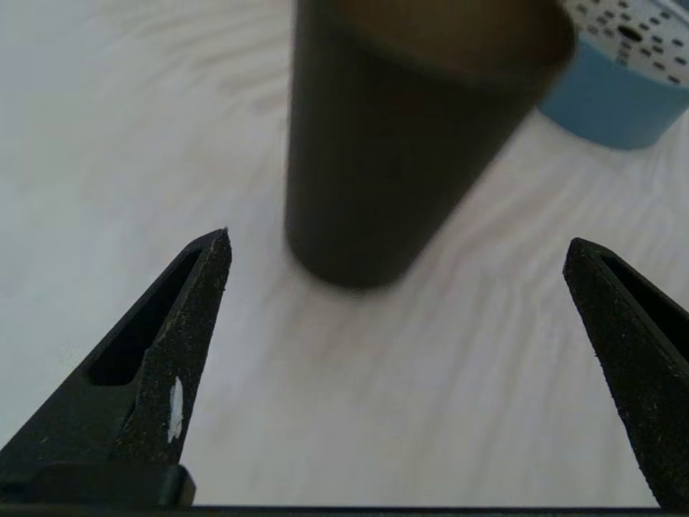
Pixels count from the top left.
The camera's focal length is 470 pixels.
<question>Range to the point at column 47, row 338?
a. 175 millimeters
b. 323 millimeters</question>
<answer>a</answer>
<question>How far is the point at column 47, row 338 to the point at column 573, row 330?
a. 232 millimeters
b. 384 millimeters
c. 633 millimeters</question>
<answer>a</answer>
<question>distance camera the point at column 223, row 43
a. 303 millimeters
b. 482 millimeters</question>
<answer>a</answer>
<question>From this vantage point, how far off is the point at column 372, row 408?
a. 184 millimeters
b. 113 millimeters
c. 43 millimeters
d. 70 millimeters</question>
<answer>a</answer>
